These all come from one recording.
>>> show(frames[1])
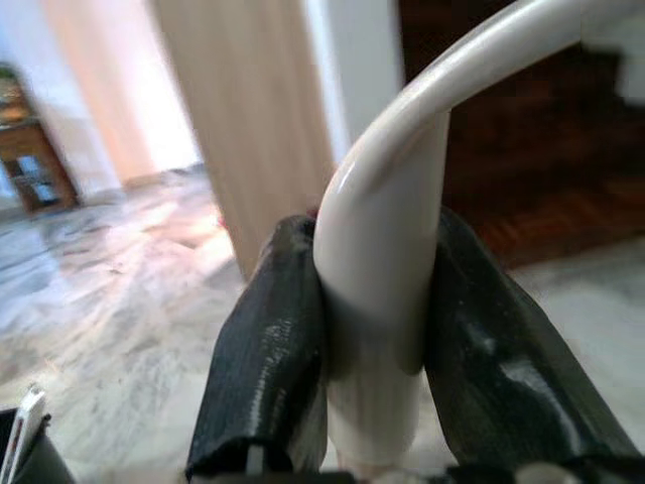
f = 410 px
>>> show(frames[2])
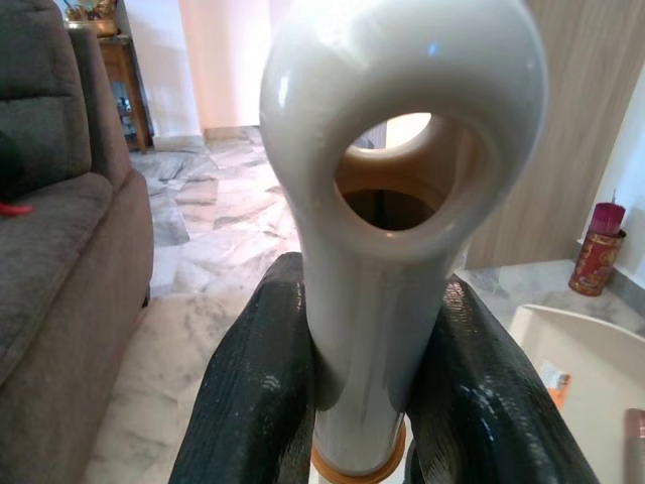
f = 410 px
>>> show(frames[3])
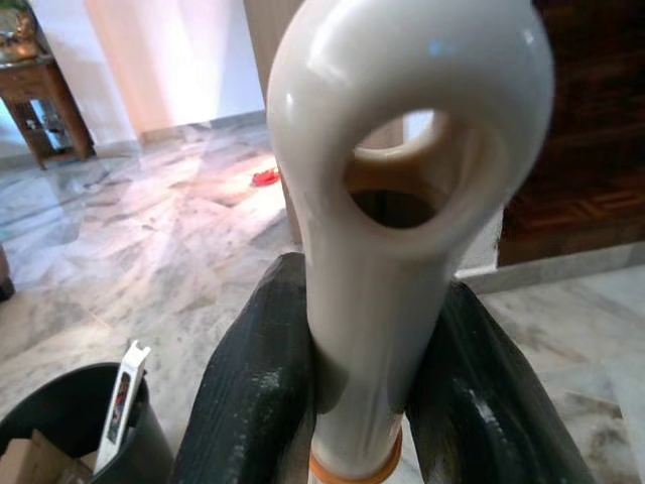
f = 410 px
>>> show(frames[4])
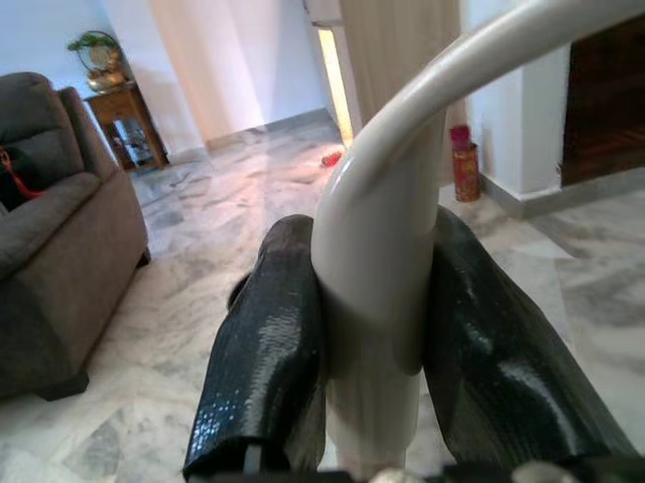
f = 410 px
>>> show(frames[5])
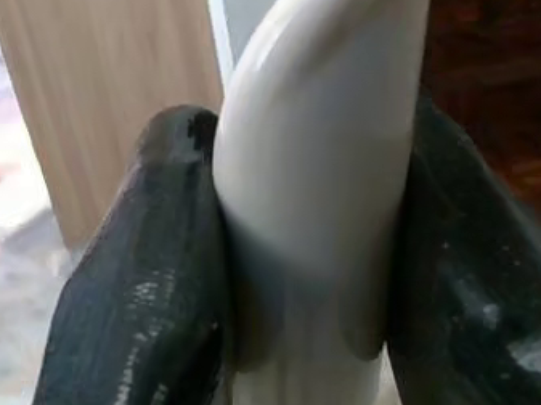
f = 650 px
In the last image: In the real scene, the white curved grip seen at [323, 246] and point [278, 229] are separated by 0.2 inches, point to point.
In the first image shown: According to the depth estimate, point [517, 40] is 2.7 inches from the camera.
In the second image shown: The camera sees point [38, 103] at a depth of 33.5 inches.
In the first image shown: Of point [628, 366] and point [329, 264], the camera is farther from point [628, 366].
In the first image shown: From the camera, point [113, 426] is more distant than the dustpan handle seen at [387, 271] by 39.6 inches.
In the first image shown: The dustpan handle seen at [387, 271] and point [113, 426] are 49.5 inches apart.
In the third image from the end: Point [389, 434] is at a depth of 3.4 inches.
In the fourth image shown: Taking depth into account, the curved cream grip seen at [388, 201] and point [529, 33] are 1.7 inches apart.
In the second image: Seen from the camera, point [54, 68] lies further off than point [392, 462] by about 29.6 inches.
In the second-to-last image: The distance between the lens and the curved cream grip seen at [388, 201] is 2.3 inches.
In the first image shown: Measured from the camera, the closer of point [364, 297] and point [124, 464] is point [364, 297].
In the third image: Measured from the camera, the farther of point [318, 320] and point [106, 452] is point [106, 452].
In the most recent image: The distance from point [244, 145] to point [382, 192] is 0.6 inches.
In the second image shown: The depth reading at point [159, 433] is 36.6 inches.
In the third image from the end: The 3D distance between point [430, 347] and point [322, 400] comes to 0.8 inches.
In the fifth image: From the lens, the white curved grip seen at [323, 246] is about 2.7 inches away.
